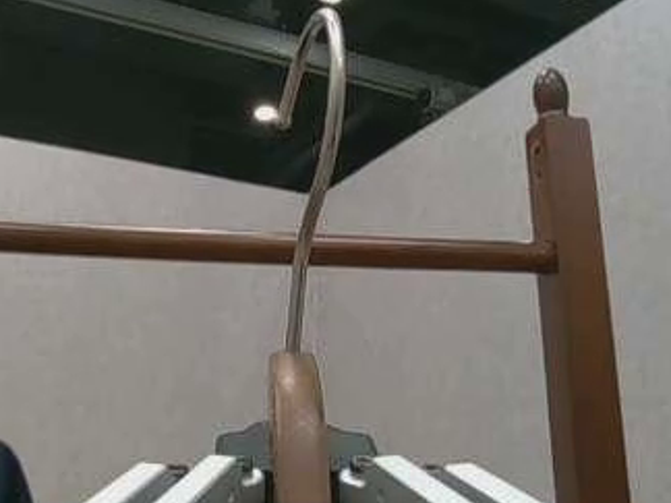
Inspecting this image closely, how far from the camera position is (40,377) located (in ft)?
6.96

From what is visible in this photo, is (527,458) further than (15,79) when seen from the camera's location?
No

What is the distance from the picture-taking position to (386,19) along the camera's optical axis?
5125mm

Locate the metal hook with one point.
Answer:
[326,143]

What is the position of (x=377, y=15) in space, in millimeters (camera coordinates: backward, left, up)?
(-5100, -253, 1467)

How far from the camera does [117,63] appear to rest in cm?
490.7

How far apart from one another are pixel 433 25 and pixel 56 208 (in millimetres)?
3518

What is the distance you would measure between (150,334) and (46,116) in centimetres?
258.8

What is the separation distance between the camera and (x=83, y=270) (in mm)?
2205

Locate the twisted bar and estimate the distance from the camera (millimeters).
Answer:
(73, 239), 523 millimeters

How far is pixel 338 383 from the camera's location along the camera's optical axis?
2358 mm

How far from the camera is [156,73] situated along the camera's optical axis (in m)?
5.17

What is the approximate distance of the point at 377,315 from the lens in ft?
7.46

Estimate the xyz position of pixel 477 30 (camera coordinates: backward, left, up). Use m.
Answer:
(-5.198, -0.874, 1.388)

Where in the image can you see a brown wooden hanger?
(297,394)

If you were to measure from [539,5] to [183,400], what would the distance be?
10.520 feet

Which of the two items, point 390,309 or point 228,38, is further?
point 228,38

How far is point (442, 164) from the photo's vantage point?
211.1 cm

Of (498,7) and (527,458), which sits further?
(498,7)

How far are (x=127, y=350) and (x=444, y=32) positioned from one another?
3.64m
